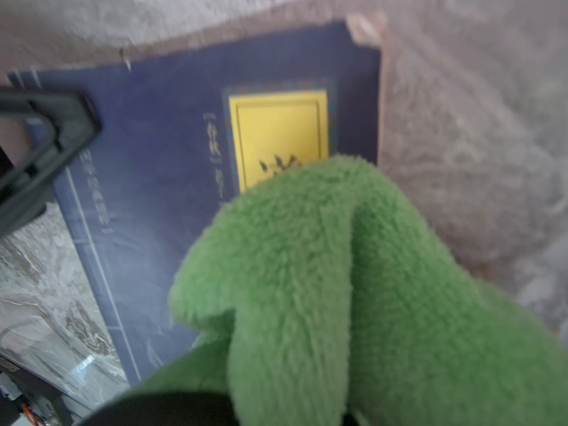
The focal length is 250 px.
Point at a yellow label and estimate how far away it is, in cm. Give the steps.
Location: (279, 132)
Opposite edges: (234, 144), (327, 135)
Apparent size = sqrt((327 - 234)**2 + (144 - 135)**2) = 93 px
Real size ~ 3.2 cm
Distance from the camera = focal length * real size / apparent size = 250 * 3.2 / 93 = 8.6 cm
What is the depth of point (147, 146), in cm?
10.0
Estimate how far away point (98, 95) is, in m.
0.100
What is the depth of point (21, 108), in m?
0.094
